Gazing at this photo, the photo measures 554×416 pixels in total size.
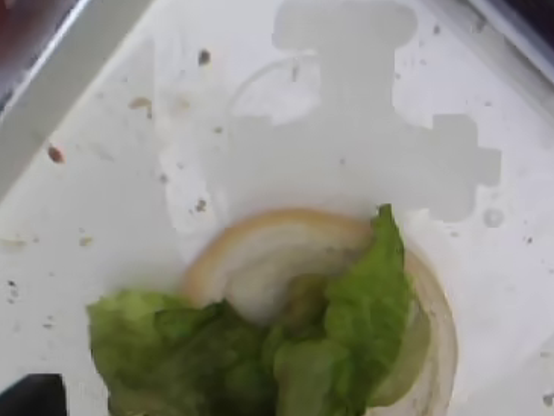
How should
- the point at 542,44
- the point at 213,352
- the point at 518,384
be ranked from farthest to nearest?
the point at 518,384
the point at 213,352
the point at 542,44

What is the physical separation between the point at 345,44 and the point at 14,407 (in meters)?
0.145

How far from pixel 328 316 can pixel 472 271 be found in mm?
59

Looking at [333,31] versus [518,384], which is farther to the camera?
[518,384]

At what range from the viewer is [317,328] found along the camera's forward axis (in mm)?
200

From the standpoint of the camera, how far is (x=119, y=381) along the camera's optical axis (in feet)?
0.698

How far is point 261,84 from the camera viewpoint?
221 millimetres

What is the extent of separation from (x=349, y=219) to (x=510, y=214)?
0.049 m

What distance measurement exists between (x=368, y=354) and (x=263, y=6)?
103 millimetres

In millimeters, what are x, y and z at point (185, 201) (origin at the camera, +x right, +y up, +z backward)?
(-28, 2, -231)

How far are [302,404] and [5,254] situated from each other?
0.365 ft

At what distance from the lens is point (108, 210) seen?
0.235 metres

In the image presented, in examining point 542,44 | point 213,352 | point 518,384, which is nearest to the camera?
point 542,44

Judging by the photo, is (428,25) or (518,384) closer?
(428,25)

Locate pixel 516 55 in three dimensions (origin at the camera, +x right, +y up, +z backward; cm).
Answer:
(6.9, 4.4, -21.1)

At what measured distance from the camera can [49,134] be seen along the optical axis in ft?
0.753

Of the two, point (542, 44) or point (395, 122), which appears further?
point (395, 122)

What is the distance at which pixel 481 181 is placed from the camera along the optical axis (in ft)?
0.726

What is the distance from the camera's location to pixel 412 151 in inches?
8.70

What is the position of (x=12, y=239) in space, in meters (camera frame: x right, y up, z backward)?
(-0.083, -0.010, -0.240)

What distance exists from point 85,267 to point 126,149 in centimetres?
4.1

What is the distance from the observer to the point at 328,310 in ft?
0.640

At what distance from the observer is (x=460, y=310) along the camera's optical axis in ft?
0.761
